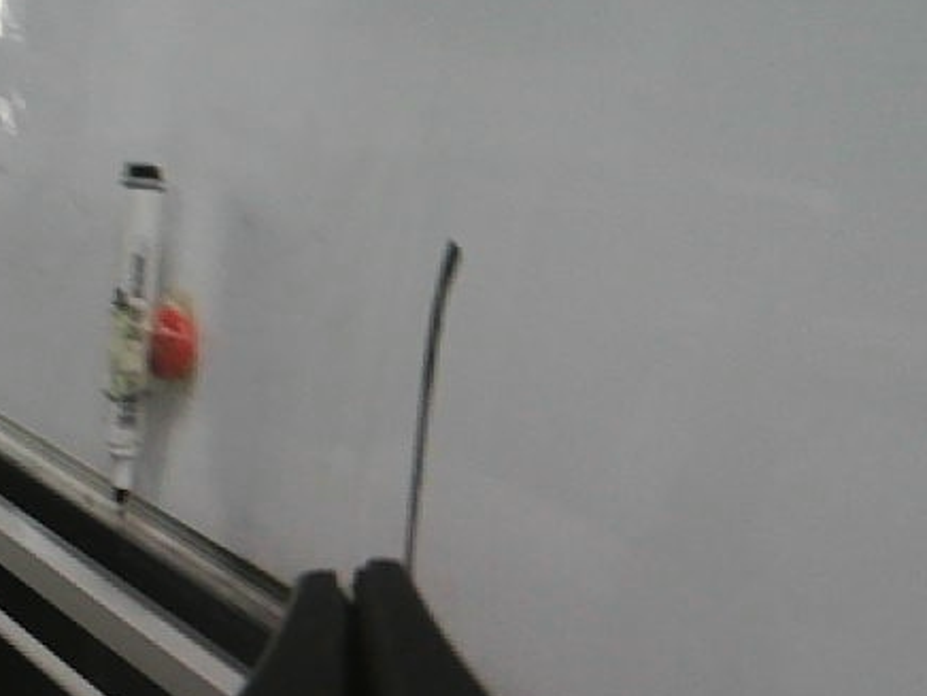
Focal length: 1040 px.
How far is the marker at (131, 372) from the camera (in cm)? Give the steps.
Real size ~ 13.8 cm
Edge pixels: (124, 499), (143, 165)
Apparent size = sqrt((143 - 124)**2 + (499 - 165)**2) = 335 px
Depth = focal length * real size / apparent size = 1040 * 13.8 / 335 = 42.8 cm
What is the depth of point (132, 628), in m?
0.448
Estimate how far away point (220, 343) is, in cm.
39.8
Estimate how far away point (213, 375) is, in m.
0.403
